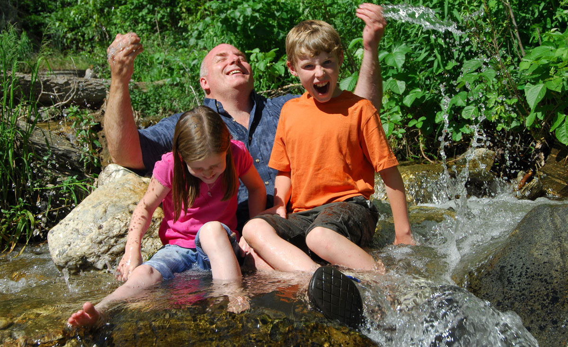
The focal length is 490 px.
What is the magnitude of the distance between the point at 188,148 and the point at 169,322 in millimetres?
910

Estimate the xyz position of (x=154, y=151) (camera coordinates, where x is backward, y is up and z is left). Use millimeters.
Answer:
(-3150, 142, 826)

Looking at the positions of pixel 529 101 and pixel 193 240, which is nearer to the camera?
pixel 193 240

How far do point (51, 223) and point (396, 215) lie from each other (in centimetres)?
294

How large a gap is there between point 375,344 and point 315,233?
2.12 feet

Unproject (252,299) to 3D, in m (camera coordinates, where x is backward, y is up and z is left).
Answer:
(-1.85, -0.47, 0.12)

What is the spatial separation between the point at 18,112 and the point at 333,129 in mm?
2752

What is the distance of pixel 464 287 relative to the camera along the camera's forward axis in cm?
216

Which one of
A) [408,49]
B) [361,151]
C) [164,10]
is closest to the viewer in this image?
[361,151]

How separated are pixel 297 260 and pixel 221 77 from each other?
165 centimetres

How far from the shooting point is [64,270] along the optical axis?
3018 mm

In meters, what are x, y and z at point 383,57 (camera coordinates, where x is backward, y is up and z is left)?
(-4.21, 0.99, -0.85)

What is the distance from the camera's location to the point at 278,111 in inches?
133

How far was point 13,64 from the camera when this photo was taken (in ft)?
12.3

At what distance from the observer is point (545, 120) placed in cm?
385

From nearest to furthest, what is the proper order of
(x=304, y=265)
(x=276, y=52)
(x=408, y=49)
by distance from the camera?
(x=304, y=265)
(x=408, y=49)
(x=276, y=52)

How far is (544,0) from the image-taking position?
13.0 ft

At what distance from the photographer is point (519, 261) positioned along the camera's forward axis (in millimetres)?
2068

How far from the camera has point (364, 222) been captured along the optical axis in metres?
2.49

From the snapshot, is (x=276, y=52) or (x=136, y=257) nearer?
(x=136, y=257)

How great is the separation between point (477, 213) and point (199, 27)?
412cm

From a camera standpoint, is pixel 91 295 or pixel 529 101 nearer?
pixel 91 295

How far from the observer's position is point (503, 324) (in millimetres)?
1858
